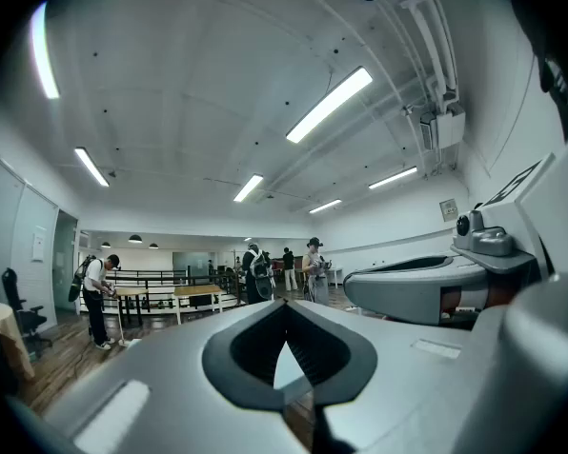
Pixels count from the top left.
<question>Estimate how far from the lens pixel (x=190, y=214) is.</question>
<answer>Around 3721 mm.</answer>
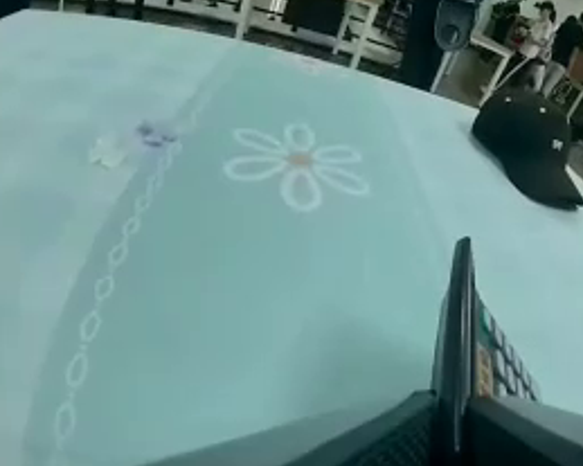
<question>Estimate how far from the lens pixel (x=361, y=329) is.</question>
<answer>Around 225 mm.</answer>
